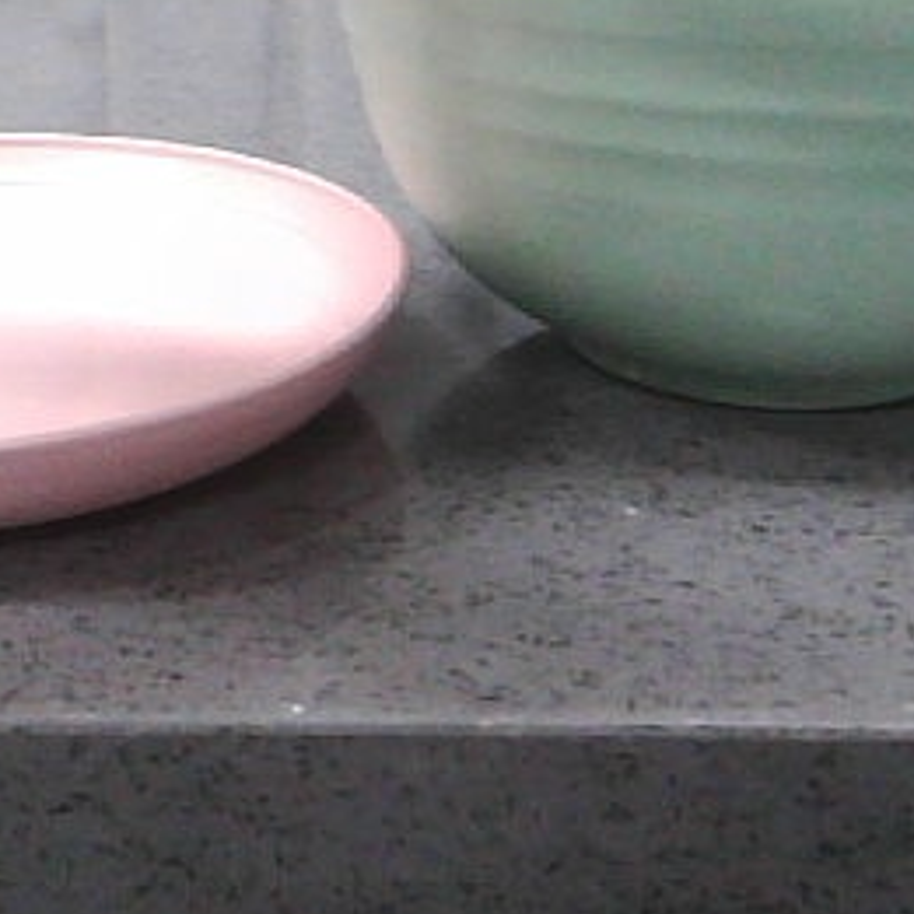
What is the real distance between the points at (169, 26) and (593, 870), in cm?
65.4
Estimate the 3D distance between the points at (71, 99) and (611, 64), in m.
0.61
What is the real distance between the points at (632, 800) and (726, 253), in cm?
9.8
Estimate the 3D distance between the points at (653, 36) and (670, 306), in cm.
5.3
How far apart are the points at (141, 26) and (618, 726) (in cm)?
65.6
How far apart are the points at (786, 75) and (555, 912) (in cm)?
13.6
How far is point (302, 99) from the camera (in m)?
0.88
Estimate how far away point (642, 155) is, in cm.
29.0
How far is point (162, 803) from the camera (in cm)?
25.5
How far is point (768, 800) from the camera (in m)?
0.25
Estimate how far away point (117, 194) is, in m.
0.44
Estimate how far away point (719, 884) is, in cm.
26.0
